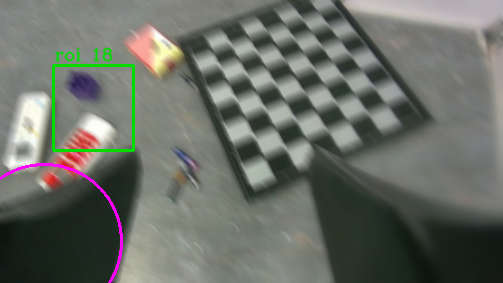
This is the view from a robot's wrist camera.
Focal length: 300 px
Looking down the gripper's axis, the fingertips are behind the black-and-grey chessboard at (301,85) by 27.1 cm.
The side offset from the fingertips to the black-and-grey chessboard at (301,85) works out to 12.4 cm right.
